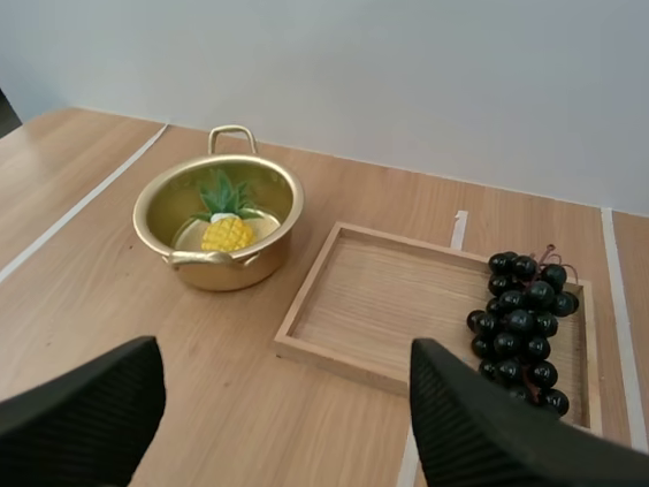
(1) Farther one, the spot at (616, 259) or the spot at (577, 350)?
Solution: The spot at (616, 259).
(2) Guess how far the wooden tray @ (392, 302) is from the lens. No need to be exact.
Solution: Around 43 centimeters.
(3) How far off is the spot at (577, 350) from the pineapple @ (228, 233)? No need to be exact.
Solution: Around 33 centimeters.
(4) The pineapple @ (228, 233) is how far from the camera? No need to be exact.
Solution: Around 43 centimeters.
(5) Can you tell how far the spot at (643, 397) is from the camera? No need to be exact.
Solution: Around 36 centimeters.
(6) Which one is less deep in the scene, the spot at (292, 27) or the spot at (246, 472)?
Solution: The spot at (246, 472).
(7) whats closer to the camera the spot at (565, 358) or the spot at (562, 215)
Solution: The spot at (565, 358).
